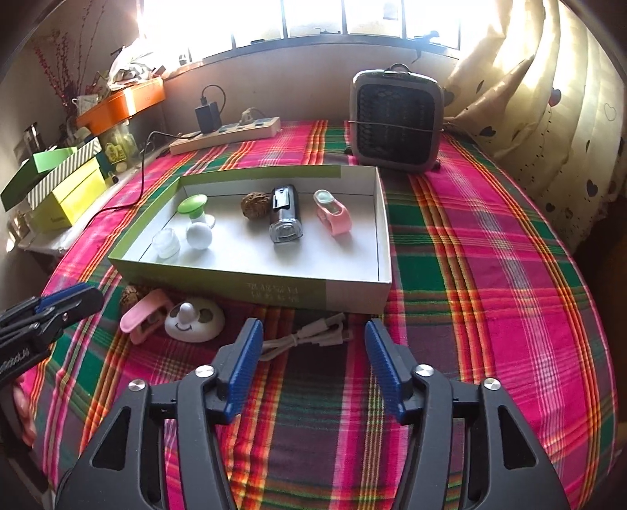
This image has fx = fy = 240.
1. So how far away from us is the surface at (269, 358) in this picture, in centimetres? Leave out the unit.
14.0
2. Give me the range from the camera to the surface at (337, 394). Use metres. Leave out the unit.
0.125
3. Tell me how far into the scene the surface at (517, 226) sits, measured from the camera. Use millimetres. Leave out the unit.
208
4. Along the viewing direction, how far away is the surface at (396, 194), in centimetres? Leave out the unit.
25.3
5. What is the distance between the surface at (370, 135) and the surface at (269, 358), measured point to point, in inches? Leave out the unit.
10.6
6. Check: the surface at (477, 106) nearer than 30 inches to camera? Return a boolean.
true
